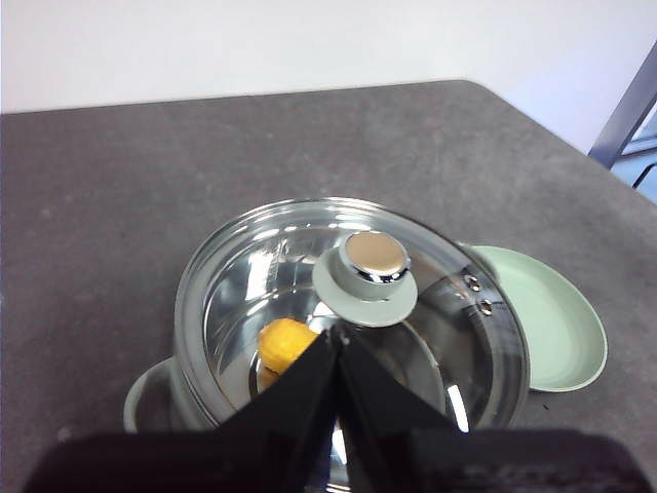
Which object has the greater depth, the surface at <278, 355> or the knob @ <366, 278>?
The surface at <278, 355> is the more distant one.
